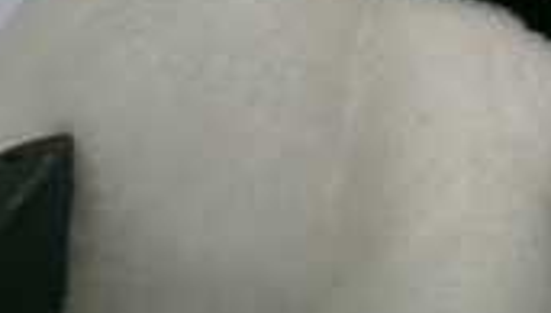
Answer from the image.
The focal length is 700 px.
**Question:** In this photo, does the point at (236, 233) lie less than 200 mm from the point the shot was taken from? Yes or no?
**Answer:** yes

**Question:** How far does the camera sit from the point at (156, 37)? Report lengths in mm. Just the number.
**Answer:** 98

**Question:** how far away is the point at (14, 292) from the camera in this shot
Report lengths in mm. Just the number.
**Answer:** 78

